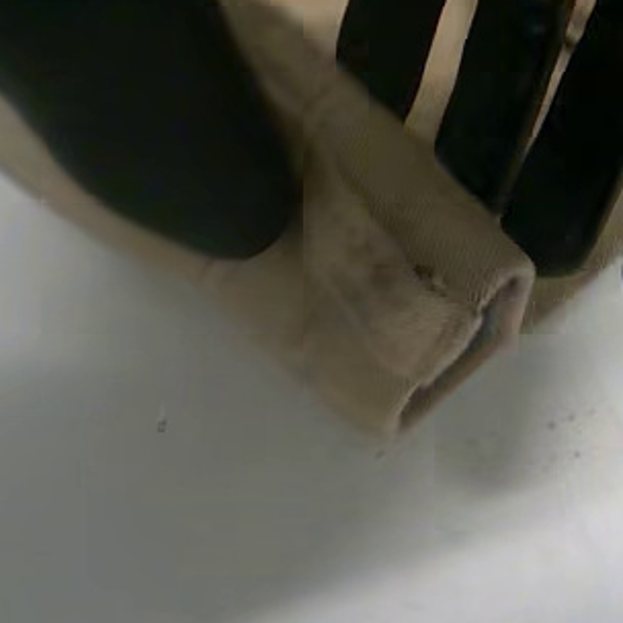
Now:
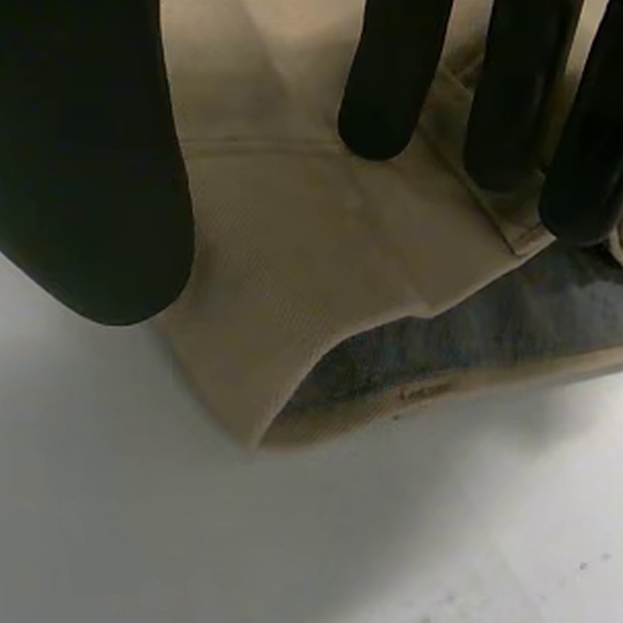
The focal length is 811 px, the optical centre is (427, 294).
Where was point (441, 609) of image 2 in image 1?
[563, 422]
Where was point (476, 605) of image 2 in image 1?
[589, 427]
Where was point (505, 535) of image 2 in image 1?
[616, 389]
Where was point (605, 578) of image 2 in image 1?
out of view
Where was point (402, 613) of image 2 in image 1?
[536, 416]
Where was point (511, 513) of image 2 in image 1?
out of view
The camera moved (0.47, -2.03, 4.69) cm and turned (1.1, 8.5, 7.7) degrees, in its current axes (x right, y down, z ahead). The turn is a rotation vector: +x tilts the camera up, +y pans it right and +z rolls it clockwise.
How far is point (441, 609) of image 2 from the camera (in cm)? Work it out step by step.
Same point in image 1: (563, 422)
Lens distortion: small
With the camera's turn undone = (563, 422) rotated by (-1.1, -8.5, -7.7) degrees = (459, 425)
Disparity in y = 425 - 609 = -184 px
Pixels from centre = 425 - 294 = 131 px
Depth = (focal length × move down - pixels from centre × move ahead) / disparity = (811 × (-2.03) - 131 × 4.69) / (-184) = (-1646.33 - 614.39) / (-184) = -2260.72 / (-184) = 12.3 cm
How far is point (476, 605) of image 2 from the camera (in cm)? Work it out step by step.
Same point in image 1: (589, 427)
Lens distortion: small
With the camera's turn undone = (589, 427) rotated by (-1.1, -8.5, -7.7) degrees = (484, 426)
Disparity in y = 426 - 605 = -179 px
Pixels from centre = 426 - 294 = 132 px
Depth = (focal length × move down - pixels from centre × move ahead) / disparity = (811 × (-2.03) - 132 × 4.69) / (-179) = (-1646.33 - 619.08) / (-179) = -2265.41 / (-179) = 12.7 cm
